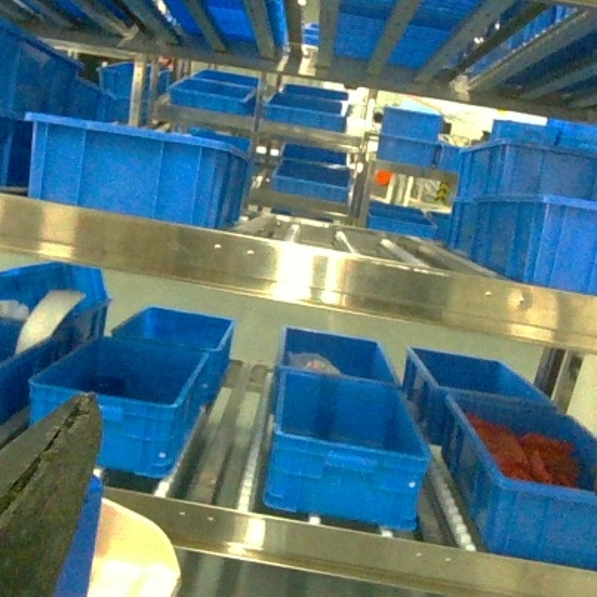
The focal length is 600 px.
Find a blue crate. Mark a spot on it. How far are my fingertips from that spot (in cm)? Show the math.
Where the fingertips would meet: at (340, 388), depth ≈ 10.1 cm
Blue crate: at (351, 457), depth ≈ 123.0 cm
Forward = object depth - fingertip depth = 123.0 - 10.1 = 112.9 cm
Right of the fingertips ≈ 12.5 cm
Down from the fingertips ≈ 39.9 cm
Straight-line distance = √(forward² + right² + down²) = √(112.9² + 12.5² + 39.9²) = 120.4 cm
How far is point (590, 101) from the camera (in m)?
1.680
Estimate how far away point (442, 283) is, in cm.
93.8
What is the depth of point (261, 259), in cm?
95.7
